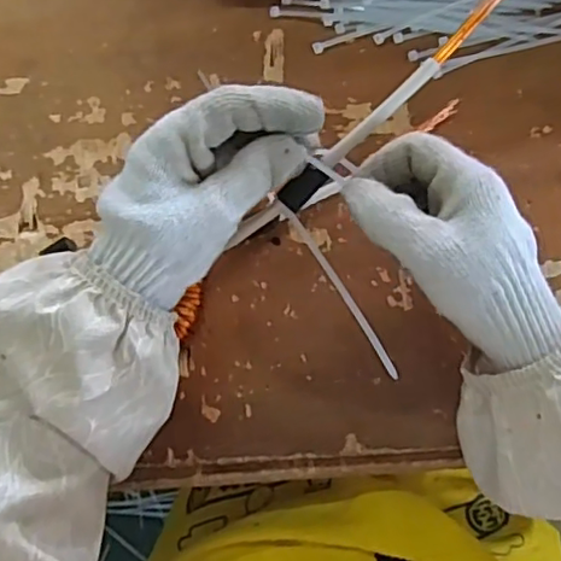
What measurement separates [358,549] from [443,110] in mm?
299

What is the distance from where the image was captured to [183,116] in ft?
1.088

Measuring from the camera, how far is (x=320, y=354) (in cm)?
44.0

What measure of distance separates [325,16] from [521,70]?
5.76 inches

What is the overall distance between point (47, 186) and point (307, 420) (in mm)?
226

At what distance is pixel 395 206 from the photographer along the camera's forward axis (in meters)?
0.339

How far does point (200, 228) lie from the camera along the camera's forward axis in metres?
0.336

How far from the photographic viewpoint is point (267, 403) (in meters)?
0.435

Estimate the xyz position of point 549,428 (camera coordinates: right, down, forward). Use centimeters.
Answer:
(13.1, 7.1, 33.9)

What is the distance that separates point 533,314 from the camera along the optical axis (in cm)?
33.6

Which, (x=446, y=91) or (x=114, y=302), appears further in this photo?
(x=446, y=91)

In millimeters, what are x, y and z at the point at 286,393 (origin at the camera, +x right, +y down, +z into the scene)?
(5, 68, 436)

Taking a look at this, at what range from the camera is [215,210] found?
33.7 centimetres

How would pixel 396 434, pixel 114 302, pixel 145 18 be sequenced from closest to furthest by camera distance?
1. pixel 114 302
2. pixel 396 434
3. pixel 145 18

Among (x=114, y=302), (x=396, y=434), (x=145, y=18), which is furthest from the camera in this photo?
(x=145, y=18)

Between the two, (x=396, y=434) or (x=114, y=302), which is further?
(x=396, y=434)

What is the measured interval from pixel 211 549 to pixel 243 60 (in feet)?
1.126

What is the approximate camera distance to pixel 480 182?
339 mm

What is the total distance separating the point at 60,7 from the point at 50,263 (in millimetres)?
227

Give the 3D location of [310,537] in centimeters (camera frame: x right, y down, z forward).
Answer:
(2.1, 16.9, 48.3)

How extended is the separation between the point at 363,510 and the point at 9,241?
294mm

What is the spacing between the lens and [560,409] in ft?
1.084
